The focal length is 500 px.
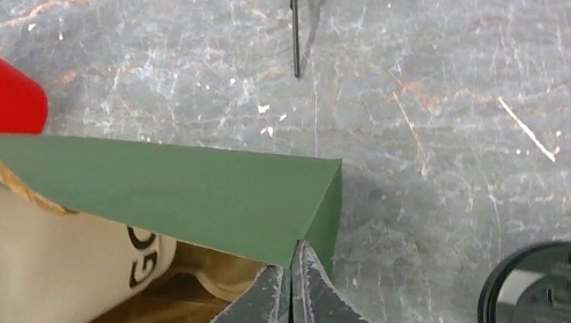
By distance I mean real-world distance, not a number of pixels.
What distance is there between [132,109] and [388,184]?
0.890ft

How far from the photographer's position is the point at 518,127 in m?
0.411

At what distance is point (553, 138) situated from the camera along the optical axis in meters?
0.400

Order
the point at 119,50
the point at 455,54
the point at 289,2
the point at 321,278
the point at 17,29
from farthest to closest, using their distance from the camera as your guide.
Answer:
the point at 17,29, the point at 119,50, the point at 289,2, the point at 455,54, the point at 321,278

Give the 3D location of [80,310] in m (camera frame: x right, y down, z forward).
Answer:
(-0.080, 0.059, 0.194)

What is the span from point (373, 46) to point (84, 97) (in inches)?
11.96

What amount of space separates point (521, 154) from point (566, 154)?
0.034 meters

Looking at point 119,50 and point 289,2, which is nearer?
point 289,2

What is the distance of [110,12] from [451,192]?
0.417 meters

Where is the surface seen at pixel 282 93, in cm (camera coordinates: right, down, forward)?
(-0.2, -6.4, 47.9)

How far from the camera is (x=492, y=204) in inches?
15.49

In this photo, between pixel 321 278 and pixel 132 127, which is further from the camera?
pixel 132 127

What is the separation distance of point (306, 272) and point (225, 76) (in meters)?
0.407

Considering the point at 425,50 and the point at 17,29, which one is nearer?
the point at 425,50

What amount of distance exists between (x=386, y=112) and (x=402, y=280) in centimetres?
14.8

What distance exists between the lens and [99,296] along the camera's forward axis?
204 mm

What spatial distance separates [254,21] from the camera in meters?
0.517

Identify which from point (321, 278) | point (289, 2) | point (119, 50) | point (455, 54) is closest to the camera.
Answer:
point (321, 278)

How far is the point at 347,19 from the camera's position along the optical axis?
49.1cm

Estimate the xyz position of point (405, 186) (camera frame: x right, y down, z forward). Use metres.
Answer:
(0.101, 0.022, 0.417)

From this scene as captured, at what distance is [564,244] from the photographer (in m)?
0.260

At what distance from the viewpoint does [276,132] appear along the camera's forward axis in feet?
1.528

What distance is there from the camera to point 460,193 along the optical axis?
403 mm
